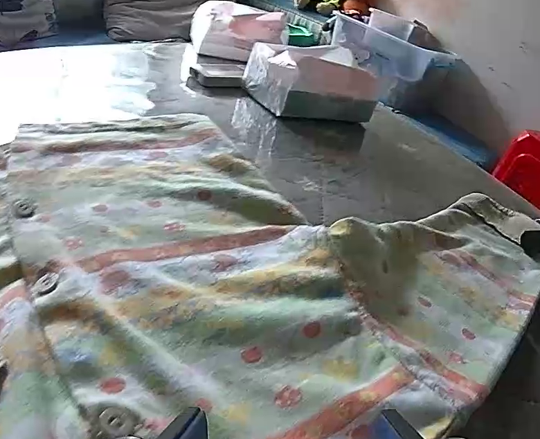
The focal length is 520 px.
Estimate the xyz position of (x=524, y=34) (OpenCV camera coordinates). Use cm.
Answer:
(87.7, -68.5, 158.0)

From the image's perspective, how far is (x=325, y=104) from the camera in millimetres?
510

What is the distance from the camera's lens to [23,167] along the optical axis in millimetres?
310

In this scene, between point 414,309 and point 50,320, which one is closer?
point 50,320

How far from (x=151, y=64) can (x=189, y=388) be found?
44.6 centimetres

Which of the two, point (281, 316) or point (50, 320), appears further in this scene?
point (281, 316)

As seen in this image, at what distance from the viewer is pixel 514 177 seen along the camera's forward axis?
4.582 feet

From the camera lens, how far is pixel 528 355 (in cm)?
28.9

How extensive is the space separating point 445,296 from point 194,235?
0.162 m

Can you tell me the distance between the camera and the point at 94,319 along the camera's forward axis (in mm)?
214

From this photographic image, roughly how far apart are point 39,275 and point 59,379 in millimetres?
69

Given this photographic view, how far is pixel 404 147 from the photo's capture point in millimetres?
539

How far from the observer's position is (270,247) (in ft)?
0.976

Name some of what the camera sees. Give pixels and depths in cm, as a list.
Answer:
- table (357, 154): 48.0 cm
- shirt (164, 264): 26.5 cm

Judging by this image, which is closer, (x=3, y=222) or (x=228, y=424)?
(x=228, y=424)

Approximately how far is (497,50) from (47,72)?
1651mm

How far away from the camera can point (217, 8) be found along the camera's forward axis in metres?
0.641

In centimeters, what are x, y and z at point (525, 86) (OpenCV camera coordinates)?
(88.5, -49.7, 161.6)
